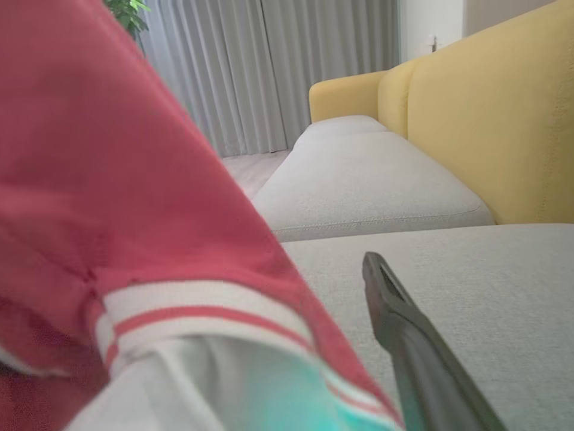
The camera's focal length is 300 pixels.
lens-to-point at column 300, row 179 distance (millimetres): 831
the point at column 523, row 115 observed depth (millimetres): 503
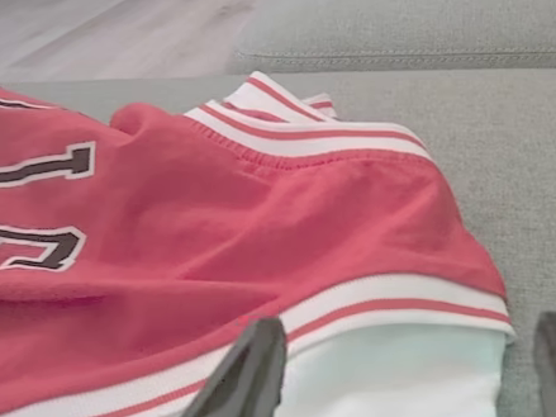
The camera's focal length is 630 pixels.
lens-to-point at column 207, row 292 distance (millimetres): 196
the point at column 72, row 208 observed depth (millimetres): 229
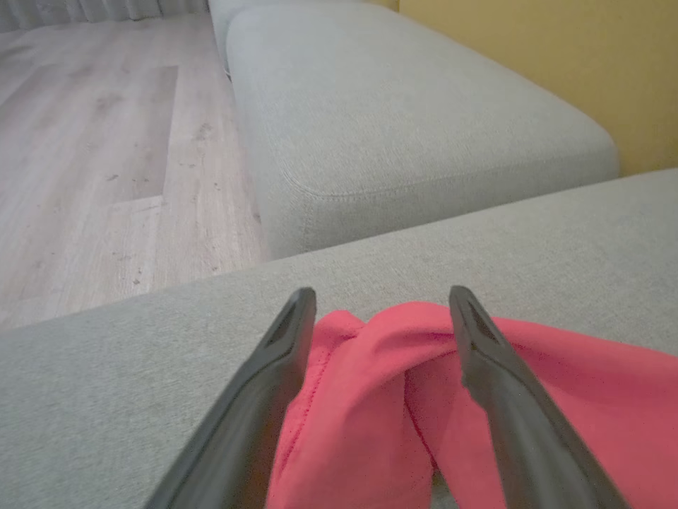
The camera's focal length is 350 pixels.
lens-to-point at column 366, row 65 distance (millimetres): 659
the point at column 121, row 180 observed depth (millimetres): 1108
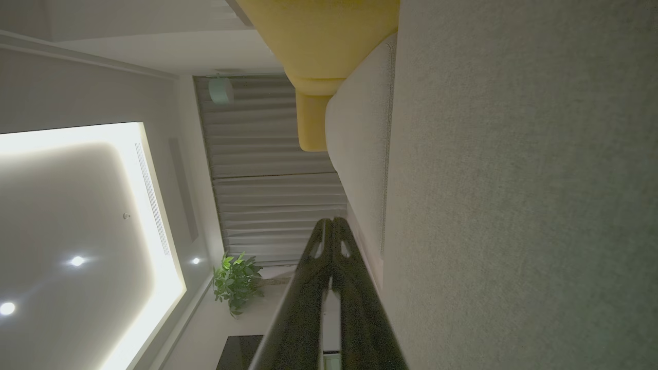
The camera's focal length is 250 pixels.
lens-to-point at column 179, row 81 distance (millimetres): 3288
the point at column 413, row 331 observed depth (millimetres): 289
